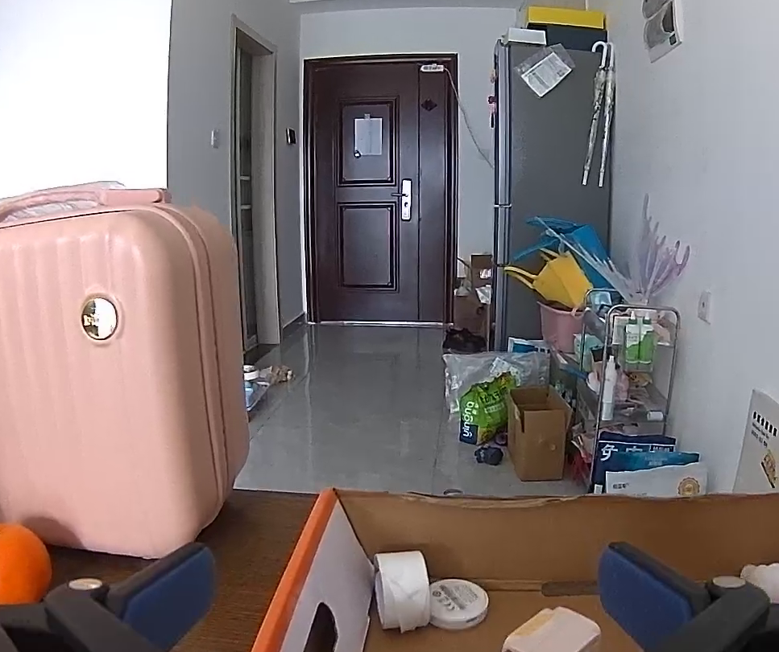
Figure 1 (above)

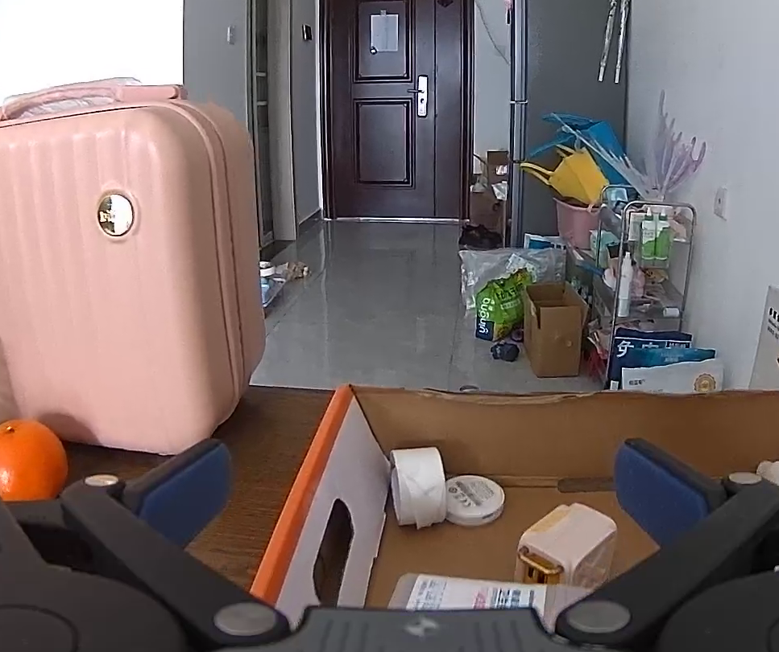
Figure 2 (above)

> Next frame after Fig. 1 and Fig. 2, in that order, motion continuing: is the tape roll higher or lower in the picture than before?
Higher
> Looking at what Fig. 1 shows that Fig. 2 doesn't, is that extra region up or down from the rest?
Up
